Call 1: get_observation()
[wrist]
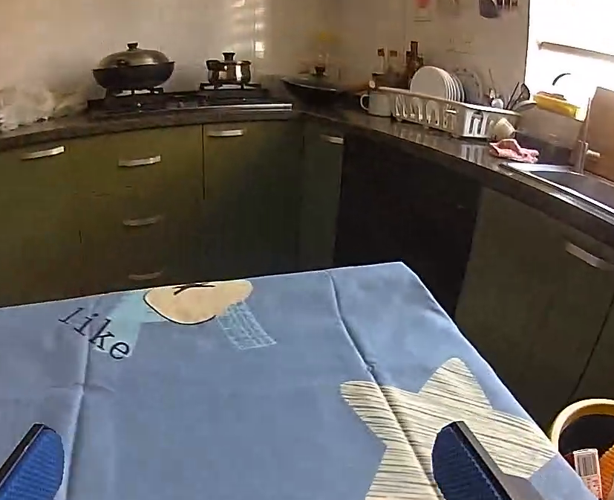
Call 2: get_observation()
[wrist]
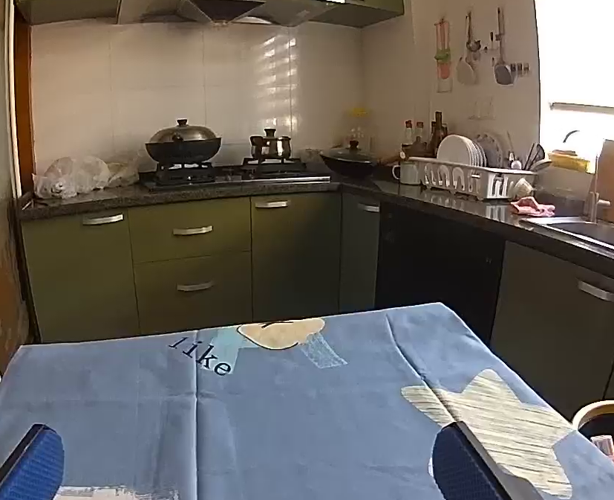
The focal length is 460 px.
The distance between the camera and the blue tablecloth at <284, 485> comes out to 348mm.
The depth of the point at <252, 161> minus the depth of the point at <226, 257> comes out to 284mm.
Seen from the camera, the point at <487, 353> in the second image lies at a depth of 589mm.
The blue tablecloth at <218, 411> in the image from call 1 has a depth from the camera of 356mm.
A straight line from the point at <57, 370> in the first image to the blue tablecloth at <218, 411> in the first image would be 160mm long.
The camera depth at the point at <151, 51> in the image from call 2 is 1935mm.
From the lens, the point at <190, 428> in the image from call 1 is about 334mm away.
